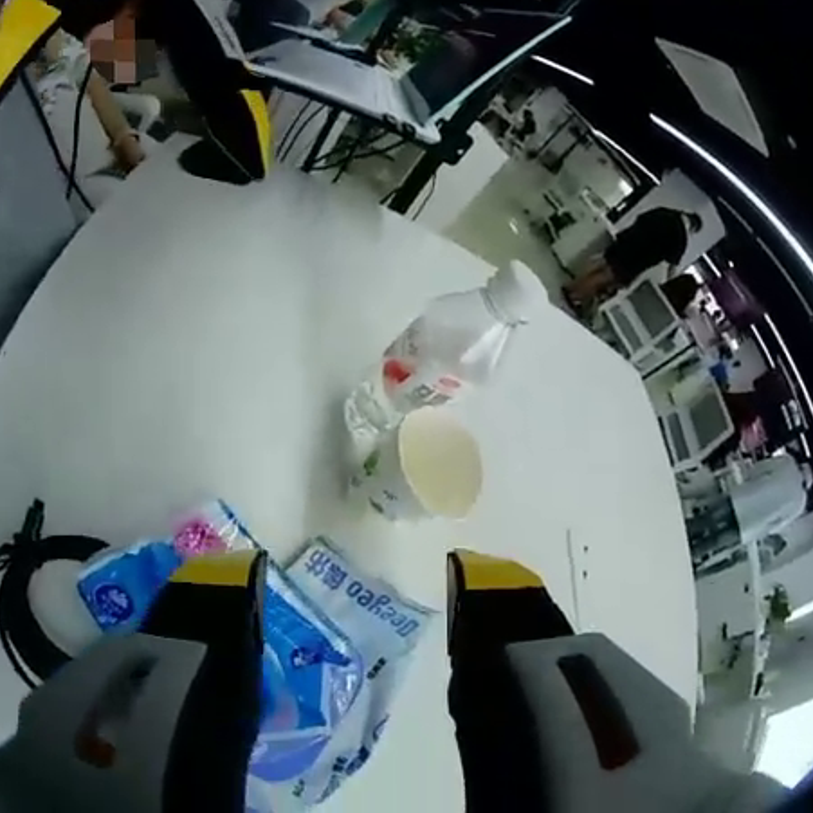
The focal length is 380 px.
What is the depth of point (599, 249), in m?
3.194
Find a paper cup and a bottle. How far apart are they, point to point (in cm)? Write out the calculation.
Paper cup: at (426, 469), depth ≈ 21.4 cm
Bottle: at (446, 354), depth ≈ 21.6 cm
Gap in the image plane ≈ 6.8 cm
Depth gap = 21.6 − 21.4 = 0.2 cm
Total distance = √(gap in the image plane² + depth gap²) = √(6.8² + 0.2²) = 6.8 cm
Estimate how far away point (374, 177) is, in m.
2.267
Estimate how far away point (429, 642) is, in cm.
23.6
